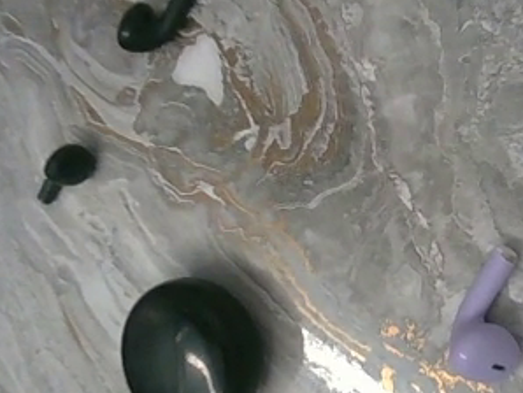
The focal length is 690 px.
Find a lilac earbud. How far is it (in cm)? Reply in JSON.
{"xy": [485, 353], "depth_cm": 16.2}
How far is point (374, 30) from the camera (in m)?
0.177
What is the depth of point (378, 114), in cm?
18.0
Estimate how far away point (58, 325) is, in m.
0.260
